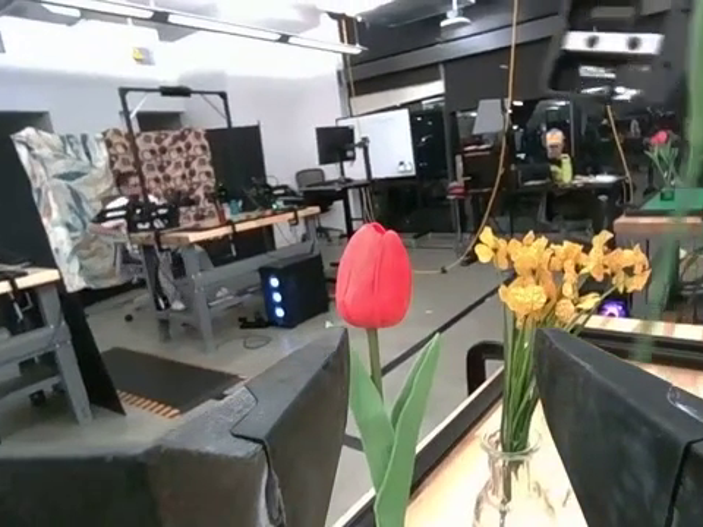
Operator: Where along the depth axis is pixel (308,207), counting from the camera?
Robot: 378.3 centimetres
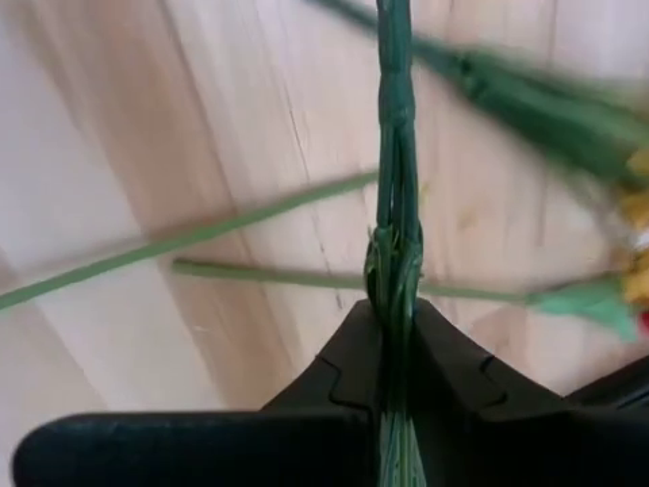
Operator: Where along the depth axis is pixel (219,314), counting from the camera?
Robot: 19.0 centimetres
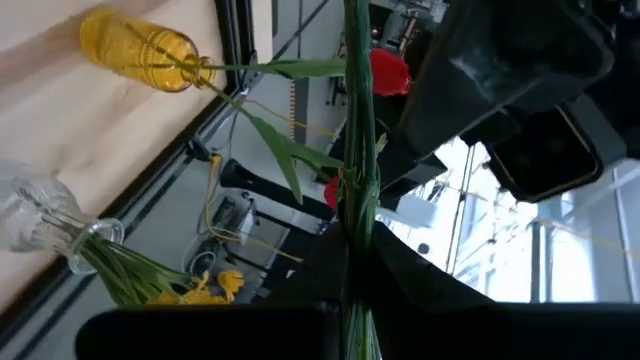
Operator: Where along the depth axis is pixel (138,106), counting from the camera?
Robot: 43.0 centimetres
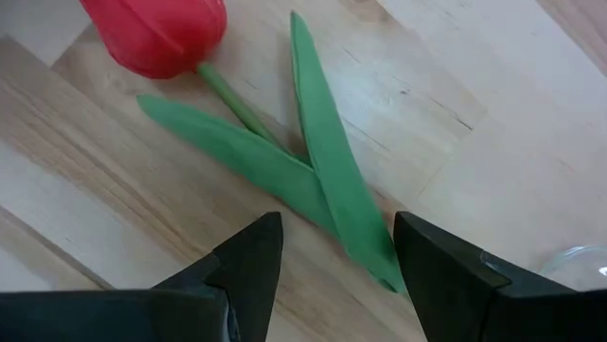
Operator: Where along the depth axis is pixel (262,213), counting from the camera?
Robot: 11.2 centimetres
